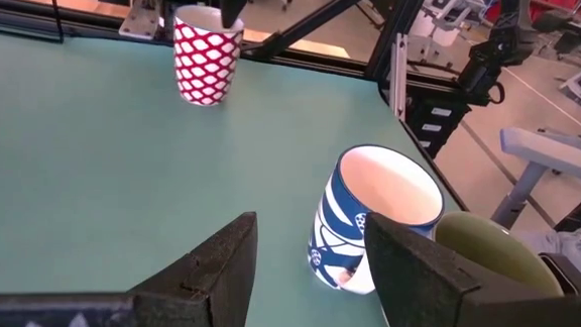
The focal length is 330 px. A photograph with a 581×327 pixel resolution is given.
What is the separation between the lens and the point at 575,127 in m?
3.348

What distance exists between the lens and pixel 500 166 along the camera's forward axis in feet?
7.714

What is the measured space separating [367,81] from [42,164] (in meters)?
0.528

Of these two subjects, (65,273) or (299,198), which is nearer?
(65,273)

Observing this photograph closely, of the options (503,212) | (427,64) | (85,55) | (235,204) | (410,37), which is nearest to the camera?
(235,204)

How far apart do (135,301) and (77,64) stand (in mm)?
499

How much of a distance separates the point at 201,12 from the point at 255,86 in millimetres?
132

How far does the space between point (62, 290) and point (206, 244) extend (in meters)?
0.211

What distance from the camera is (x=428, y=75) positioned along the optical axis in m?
0.722

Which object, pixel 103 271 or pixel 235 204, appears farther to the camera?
pixel 235 204

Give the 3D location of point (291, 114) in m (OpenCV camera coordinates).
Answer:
(0.000, -0.070, 0.474)

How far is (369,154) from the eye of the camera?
271 millimetres

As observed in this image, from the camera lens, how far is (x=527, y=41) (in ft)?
2.031

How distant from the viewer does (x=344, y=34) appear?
338.9 centimetres

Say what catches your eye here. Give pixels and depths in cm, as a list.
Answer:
- blue-and-white patterned mug (338, 215): 23.4 cm
- olive green mug (491, 256): 26.4 cm

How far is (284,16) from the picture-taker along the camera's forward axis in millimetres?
3383

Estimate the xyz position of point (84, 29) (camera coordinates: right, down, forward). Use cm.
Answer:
(-30.7, -19.9, 47.7)

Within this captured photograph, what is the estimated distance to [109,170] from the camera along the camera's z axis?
31.1 cm
